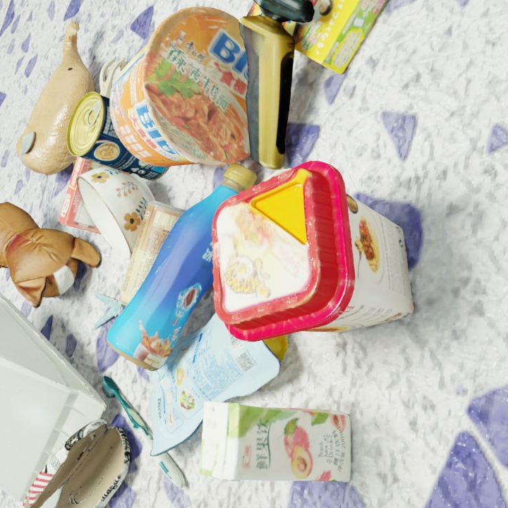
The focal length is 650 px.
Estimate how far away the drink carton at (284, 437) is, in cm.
47.9
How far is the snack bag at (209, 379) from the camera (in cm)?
62.1
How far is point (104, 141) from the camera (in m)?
0.726
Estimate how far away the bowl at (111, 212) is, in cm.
75.8
